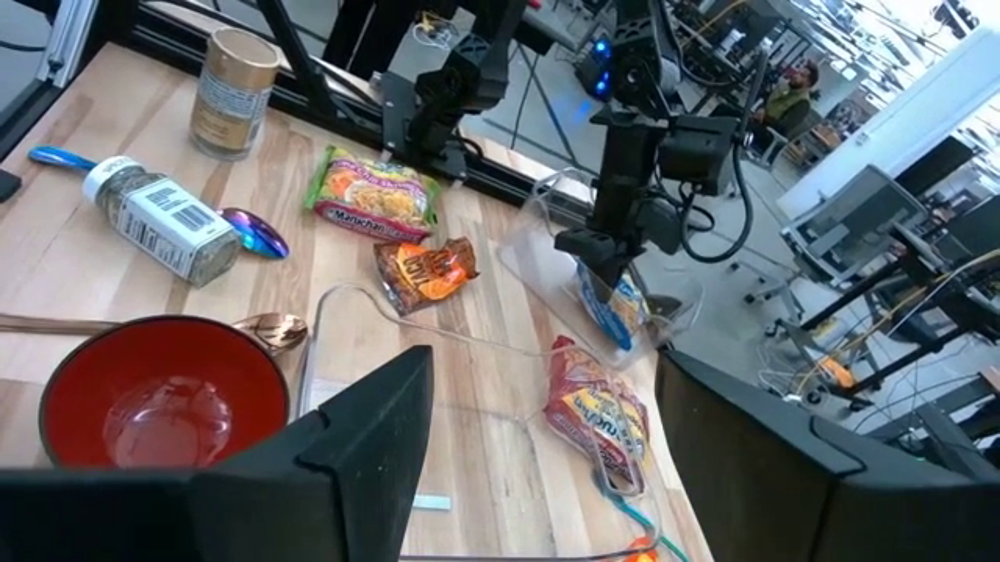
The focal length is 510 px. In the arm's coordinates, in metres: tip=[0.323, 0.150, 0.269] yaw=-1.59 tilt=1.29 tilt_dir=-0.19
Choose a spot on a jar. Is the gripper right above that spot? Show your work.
Jar: pixel (158, 216)
Going straight down, the gripper lands: below the image
Gap right in the image ≈ -0.170 m
Gap up in the image ≈ 0.245 m
Image right, in the arm's axes = (cos(yaw), sin(yaw)) = (cos(-1.59), sin(-1.59)) = (-0.019, -1.000)
Image up, in the arm's axes = (-sin(yaw), cos(yaw)) = (1.000, -0.019)
Move = gap right × image right + gap up × image up = -0.170 × (-0.019, -1.000) + 0.245 × (1.000, -0.019) = (0.248, 0.165) m
New position = tip + move = (0.323, 0.150) + (0.248, 0.165) = (0.571, 0.315) m
Distance to move = √(0.248² + 0.165²) = 0.298 m
Lined up (within 0.02 m)? 0.298 ≥ 0.02, so no
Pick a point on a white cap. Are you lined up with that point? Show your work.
White cap: pixel (116, 163)
Going straight down, the gripper lands: below the image
Gap right in the image ≈ -0.215 m
Gap up in the image ≈ 0.276 m
Image right, in the arm's axes = (cos(yaw), sin(yaw)) = (cos(-1.59), sin(-1.59)) = (-0.019, -1.000)
Image up, in the arm's axes = (-sin(yaw), cos(yaw)) = (1.000, -0.019)
Move = gap right × image right + gap up × image up = -0.215 × (-0.019, -1.000) + 0.276 × (1.000, -0.019) = (0.280, 0.210) m
New position = tip + move = (0.323, 0.150) + (0.280, 0.210) = (0.603, 0.360) m
Distance to move = √(0.280² + 0.210²) = 0.350 m
Lined up (within 0.02 m)? 0.350 ≥ 0.02, so no
